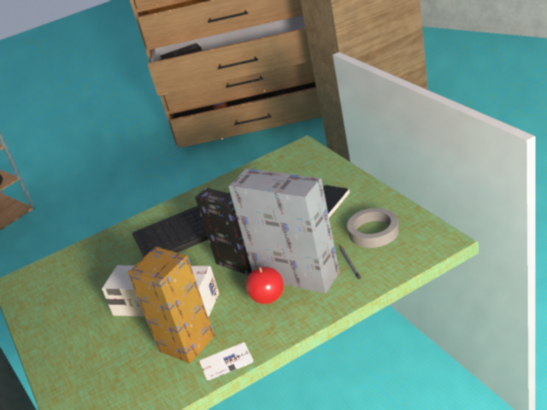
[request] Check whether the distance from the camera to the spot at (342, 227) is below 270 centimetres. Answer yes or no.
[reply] yes
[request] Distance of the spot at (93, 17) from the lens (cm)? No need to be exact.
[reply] 533 centimetres
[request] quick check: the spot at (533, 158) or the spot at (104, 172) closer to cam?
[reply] the spot at (533, 158)
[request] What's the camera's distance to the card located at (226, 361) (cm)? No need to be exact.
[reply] 127 centimetres
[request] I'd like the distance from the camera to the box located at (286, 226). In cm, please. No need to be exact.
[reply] 131 centimetres
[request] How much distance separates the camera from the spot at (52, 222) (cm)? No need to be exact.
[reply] 301 centimetres
